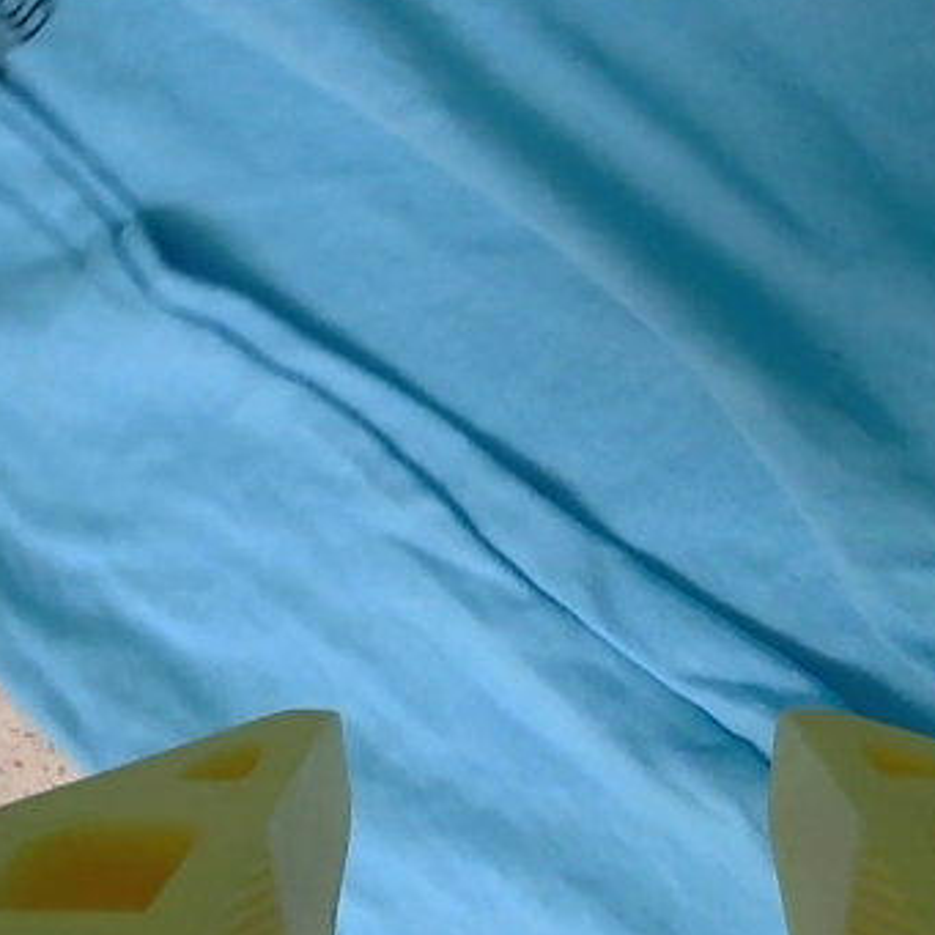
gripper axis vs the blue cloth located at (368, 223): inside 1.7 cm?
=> No.
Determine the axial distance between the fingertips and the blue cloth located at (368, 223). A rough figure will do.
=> Roughly 0.13 m.
